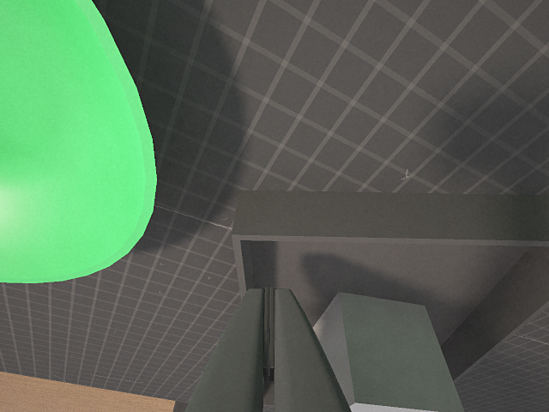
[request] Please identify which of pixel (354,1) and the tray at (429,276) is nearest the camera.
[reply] Pixel (354,1) is closer to the camera.
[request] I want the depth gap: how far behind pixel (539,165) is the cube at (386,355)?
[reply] That's about 3.7 cm.
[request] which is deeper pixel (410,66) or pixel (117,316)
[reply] I think pixel (117,316).
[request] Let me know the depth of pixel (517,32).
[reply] I'd estimate 8.6 cm.
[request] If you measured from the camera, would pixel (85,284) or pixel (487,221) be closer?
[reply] Pretty sure it's pixel (487,221).
